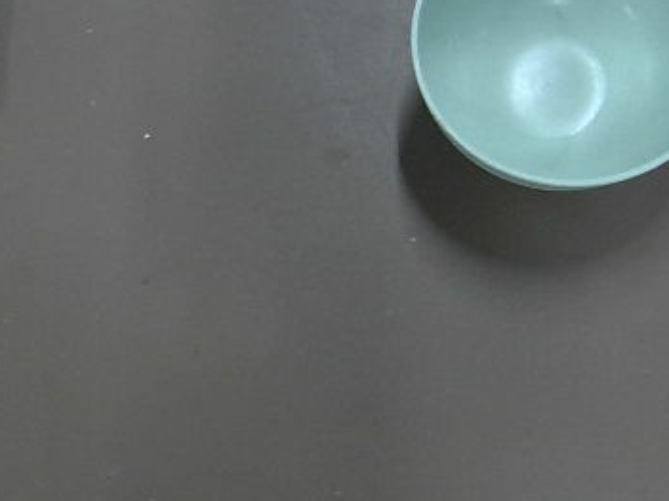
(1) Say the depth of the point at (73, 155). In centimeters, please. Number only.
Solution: 44.6
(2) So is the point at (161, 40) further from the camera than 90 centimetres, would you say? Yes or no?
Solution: no
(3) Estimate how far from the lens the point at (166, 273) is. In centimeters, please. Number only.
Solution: 42.9
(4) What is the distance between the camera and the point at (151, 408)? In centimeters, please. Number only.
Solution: 41.5
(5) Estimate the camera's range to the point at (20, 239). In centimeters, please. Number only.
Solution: 43.9
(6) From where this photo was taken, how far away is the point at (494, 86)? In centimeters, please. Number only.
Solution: 42.3
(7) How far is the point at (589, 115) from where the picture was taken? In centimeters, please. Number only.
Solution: 42.0
